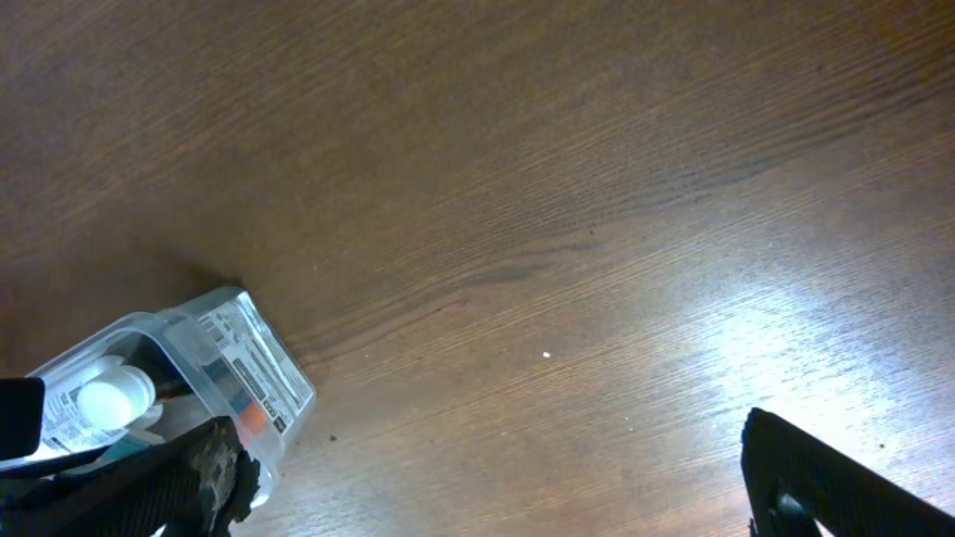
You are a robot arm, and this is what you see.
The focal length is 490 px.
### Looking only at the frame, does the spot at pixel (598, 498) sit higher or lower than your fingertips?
lower

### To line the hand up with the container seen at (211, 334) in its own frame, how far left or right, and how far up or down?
left: 15.8 centimeters, then down: 8.5 centimeters

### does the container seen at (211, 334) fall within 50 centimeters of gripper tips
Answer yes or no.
yes

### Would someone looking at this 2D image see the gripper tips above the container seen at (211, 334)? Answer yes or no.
no

